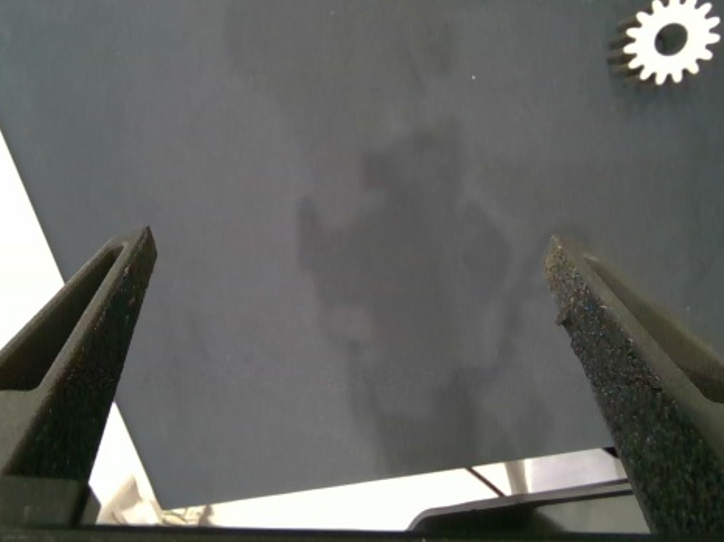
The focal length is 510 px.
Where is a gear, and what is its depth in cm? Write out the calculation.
Pixel: (675, 20)
Edge pixels: (640, 11), (697, 62)
Span in the image = √((697 - 640)² + (62 - 11)²) = 76 px
Real span ≈ 3.8 cm
Distance = focal length · real span / span in the image = 510 · 3.8 / 76 = 25.5 cm
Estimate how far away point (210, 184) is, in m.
0.34
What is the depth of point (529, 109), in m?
0.29
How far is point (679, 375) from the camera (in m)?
0.08
